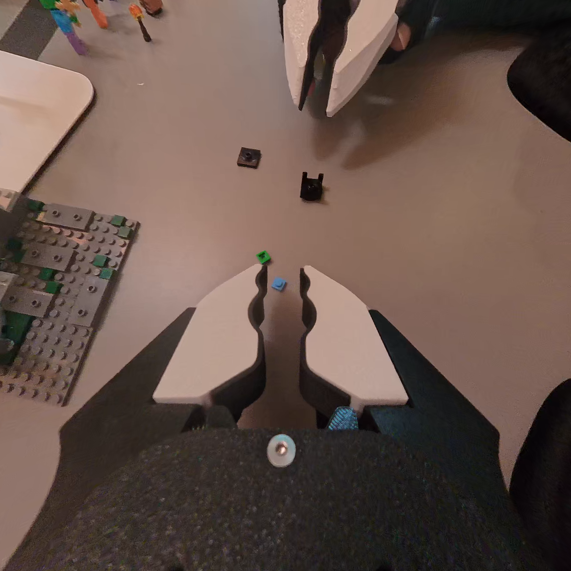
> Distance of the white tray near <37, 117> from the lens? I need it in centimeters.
20.3 centimeters
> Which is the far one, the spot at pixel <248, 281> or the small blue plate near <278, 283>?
the small blue plate near <278, 283>
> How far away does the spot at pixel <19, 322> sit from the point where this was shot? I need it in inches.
6.1 inches
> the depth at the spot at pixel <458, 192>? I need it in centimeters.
18.9 centimeters
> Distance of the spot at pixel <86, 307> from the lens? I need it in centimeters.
15.8 centimeters
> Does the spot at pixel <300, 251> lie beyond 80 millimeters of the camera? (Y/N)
Y
